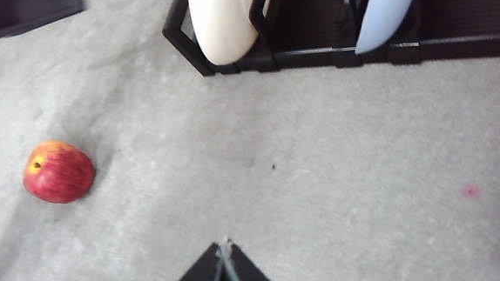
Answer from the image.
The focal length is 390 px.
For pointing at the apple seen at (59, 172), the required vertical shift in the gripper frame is down.
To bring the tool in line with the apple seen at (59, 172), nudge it left.
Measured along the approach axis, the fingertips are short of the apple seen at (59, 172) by 30.3 cm.
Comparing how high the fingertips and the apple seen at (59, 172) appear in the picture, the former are lower.
